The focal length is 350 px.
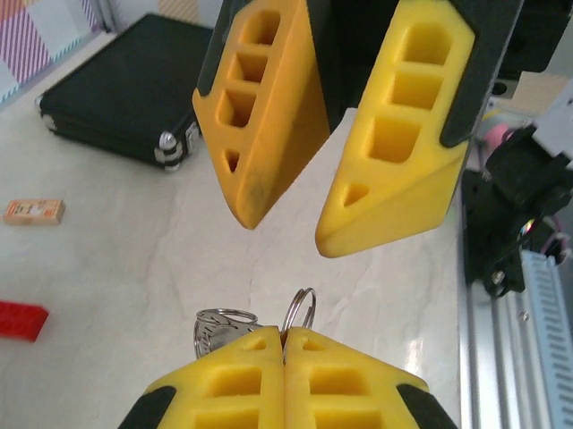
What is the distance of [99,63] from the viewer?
0.530 m

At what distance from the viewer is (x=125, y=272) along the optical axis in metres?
0.403

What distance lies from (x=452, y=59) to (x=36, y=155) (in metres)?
0.572

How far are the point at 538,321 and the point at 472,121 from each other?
0.451 meters

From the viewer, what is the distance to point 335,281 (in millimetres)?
420

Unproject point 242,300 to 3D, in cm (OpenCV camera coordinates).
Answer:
(-4.4, 9.6, 39.6)

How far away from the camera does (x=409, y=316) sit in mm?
402

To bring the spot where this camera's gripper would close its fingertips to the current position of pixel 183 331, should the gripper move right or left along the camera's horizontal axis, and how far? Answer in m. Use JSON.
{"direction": "left", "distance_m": 0.104}

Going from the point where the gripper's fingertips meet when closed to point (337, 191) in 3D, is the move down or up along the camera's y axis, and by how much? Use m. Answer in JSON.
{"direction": "up", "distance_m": 0.041}

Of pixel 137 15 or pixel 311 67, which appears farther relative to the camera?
pixel 137 15

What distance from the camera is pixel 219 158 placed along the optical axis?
9.5cm

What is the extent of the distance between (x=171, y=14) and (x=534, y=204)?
72.8 centimetres

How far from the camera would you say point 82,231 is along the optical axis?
1.413ft

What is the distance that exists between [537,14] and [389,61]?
0.179 ft

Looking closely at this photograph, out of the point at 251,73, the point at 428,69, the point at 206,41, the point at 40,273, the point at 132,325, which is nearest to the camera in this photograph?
the point at 428,69

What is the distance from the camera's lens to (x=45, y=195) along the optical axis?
1.499ft

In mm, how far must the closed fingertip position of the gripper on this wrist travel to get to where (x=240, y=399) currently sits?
33

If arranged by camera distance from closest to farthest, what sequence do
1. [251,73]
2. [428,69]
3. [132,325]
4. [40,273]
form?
[428,69] → [251,73] → [132,325] → [40,273]

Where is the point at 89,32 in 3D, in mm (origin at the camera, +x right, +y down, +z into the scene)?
(-404, -385, 731)

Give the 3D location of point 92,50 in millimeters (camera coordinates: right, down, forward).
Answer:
(-375, -329, 691)

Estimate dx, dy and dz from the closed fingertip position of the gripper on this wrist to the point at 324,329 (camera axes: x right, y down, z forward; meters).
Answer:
(0.046, 0.090, 0.292)

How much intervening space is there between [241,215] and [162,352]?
0.315 meters

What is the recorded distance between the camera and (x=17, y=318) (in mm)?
344

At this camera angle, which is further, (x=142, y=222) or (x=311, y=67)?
(x=142, y=222)

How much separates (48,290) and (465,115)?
0.439m

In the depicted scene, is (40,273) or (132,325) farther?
(40,273)

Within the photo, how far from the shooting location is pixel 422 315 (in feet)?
1.324
